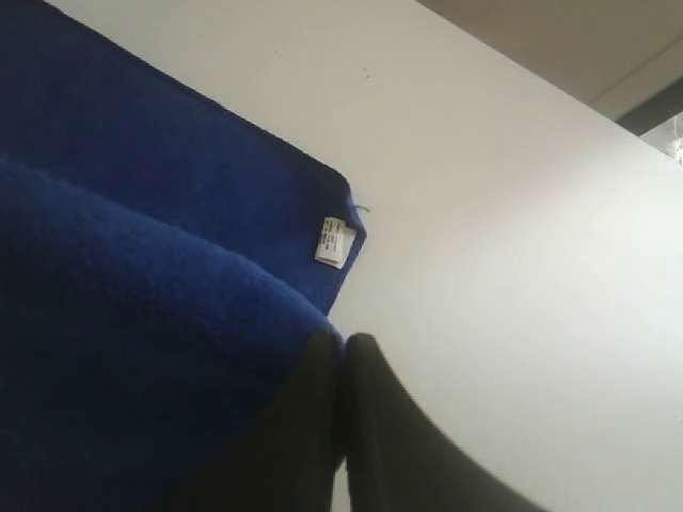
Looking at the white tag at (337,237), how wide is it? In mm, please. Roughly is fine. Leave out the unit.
19

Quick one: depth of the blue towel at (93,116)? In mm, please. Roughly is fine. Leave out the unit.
279

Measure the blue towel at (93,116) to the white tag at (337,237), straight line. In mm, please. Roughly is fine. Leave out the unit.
147

